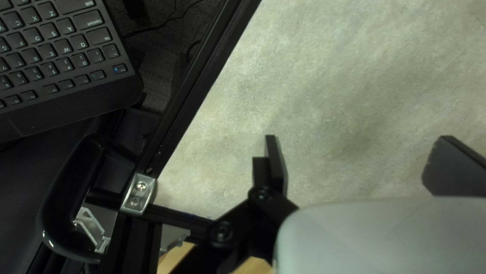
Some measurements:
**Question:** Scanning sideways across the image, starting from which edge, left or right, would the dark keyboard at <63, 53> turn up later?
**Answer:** right

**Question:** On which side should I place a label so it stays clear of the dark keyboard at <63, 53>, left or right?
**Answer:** right

